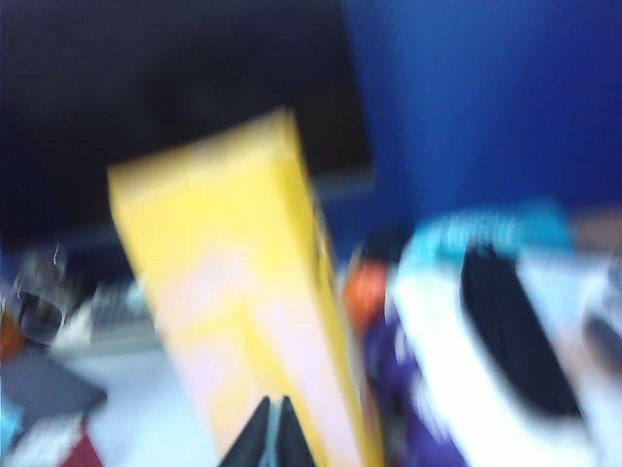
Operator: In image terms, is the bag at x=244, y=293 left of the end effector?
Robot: yes
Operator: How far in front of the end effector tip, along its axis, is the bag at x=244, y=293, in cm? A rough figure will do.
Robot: around 12cm
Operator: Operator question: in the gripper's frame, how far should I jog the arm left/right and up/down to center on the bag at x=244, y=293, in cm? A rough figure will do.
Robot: left 3cm, then down 7cm
